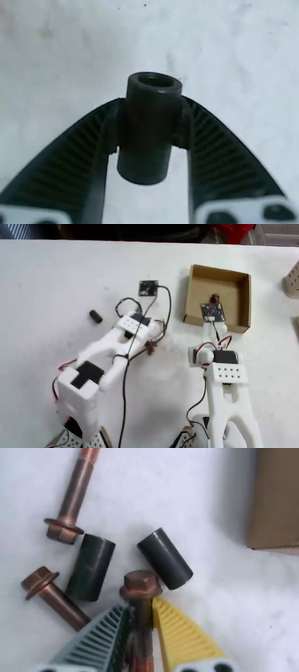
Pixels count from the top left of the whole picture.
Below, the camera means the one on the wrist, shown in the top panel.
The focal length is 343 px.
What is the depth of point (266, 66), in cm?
17.3
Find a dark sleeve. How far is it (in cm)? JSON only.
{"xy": [147, 154], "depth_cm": 12.0}
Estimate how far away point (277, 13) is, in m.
0.173
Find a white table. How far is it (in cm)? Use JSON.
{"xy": [273, 31], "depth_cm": 17.3}
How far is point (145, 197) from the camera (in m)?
0.174
